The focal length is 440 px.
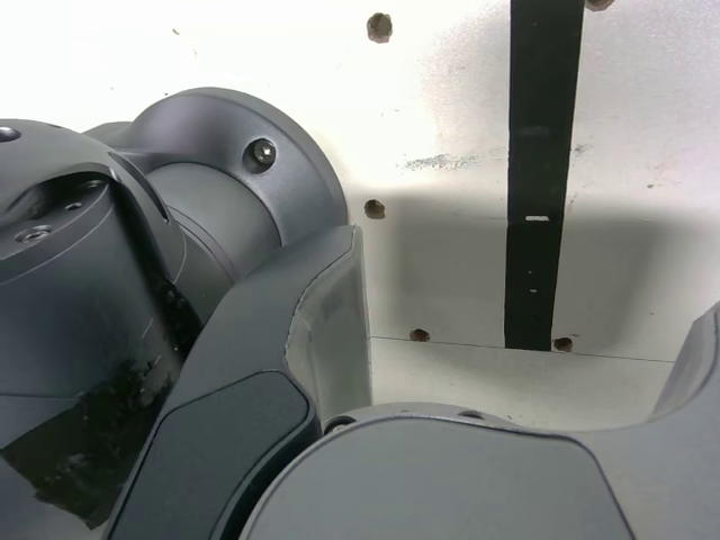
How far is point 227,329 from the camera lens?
0.09m

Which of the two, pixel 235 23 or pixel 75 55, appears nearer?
pixel 235 23

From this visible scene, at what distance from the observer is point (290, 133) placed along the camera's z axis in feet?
0.54

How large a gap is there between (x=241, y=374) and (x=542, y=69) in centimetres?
12.8

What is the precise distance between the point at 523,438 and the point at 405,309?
15.2 cm

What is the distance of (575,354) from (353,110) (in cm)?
14.3

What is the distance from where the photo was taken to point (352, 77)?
0.15 metres

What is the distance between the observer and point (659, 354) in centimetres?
18.4

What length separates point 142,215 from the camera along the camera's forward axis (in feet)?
0.35

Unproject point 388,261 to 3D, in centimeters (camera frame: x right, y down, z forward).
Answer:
(1.4, -0.4, 19.5)

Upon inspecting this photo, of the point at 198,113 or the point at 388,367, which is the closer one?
the point at 198,113

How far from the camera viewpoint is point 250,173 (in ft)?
0.53

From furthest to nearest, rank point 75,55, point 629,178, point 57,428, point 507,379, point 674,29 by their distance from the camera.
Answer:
point 507,379 > point 75,55 > point 629,178 > point 674,29 > point 57,428

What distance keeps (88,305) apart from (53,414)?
2.3 cm

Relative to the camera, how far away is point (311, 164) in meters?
0.17

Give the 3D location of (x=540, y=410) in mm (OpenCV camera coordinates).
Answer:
(94, 71, 222)

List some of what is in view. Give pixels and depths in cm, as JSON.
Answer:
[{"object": "thin black strip", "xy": [540, 170], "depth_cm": 15.4}]

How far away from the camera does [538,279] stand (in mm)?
179
